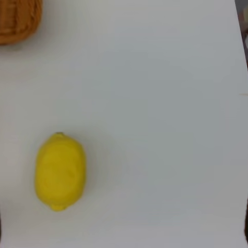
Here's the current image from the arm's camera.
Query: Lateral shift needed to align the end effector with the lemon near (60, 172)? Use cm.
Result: I'd say 6.2 cm to the left.
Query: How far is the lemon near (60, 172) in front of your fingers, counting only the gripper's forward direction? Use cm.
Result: Estimated 19.3 cm.
